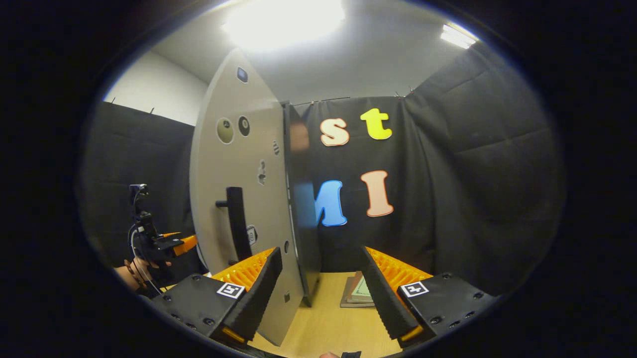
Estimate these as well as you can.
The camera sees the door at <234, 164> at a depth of 23.4 centimeters.
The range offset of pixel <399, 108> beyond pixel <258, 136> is 60.7 centimeters.
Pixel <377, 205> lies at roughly 86.8 centimeters from the camera.
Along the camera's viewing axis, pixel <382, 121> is 94.6 centimeters out.
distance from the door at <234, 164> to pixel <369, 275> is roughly 25.3 centimeters
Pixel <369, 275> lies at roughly 10.6 centimeters from the camera.
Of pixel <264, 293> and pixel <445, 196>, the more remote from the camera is pixel <445, 196>.
